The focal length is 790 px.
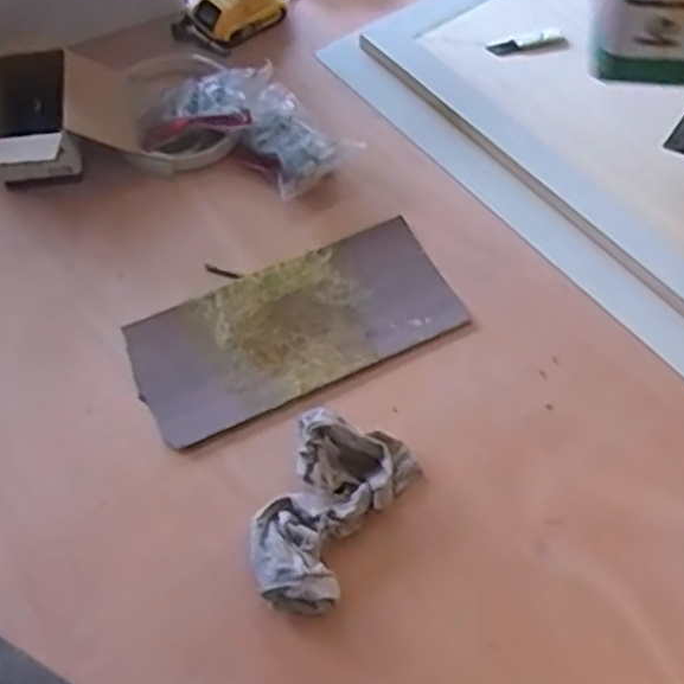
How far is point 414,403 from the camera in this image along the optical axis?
2.469 ft

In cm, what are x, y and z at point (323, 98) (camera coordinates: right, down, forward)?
(-2.4, -30.5, 98.7)

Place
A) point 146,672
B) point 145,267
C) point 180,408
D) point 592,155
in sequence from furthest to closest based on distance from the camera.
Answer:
point 592,155 → point 145,267 → point 180,408 → point 146,672

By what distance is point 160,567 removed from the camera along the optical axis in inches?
26.46

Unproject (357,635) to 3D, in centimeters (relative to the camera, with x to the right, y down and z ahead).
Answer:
(1.2, 23.8, 64.2)

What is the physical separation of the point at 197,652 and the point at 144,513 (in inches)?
5.14

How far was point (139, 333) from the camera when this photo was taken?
0.786m

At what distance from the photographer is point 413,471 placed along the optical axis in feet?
2.320

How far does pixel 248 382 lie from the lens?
0.756 m

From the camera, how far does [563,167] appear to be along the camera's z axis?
0.952 m

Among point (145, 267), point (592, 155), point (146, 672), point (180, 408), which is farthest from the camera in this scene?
point (592, 155)

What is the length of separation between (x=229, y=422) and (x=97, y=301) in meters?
0.197

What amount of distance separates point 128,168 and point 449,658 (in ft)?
1.964

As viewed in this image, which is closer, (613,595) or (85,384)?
(613,595)

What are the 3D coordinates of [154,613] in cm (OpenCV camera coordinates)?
(-15.4, 22.3, 64.9)

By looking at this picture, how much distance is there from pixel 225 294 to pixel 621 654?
480 mm

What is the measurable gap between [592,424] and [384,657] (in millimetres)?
286

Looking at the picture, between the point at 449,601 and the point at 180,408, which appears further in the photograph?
the point at 180,408

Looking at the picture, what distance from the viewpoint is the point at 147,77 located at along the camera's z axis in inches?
36.36

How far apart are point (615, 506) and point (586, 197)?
408 mm

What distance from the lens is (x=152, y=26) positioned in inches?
39.47

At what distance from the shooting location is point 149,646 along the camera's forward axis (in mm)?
635
